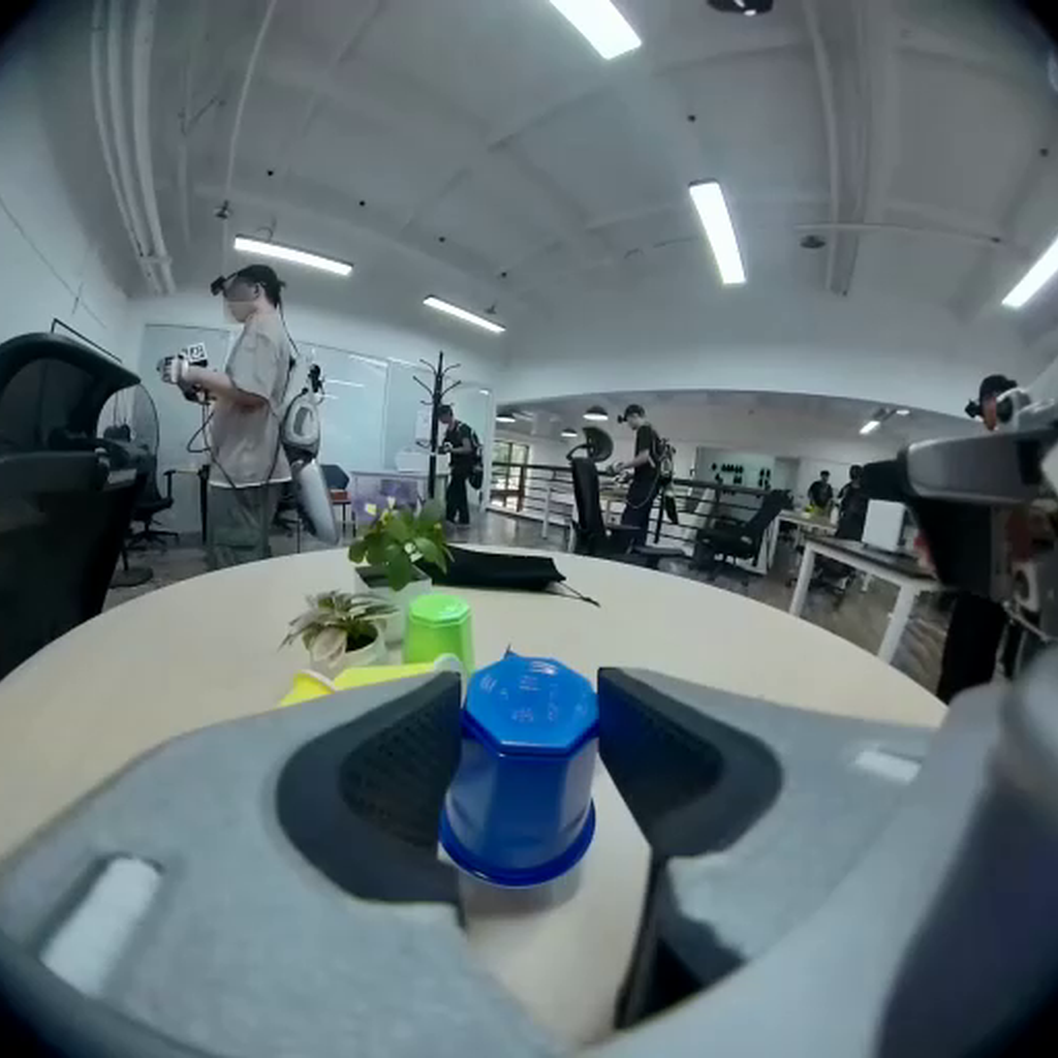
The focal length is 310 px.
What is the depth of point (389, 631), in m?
0.283
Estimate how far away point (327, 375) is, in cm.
341.6
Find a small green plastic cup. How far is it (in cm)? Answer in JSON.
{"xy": [439, 627], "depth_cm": 21.2}
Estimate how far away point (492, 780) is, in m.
0.076
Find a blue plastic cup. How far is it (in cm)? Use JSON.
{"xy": [503, 798], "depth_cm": 7.5}
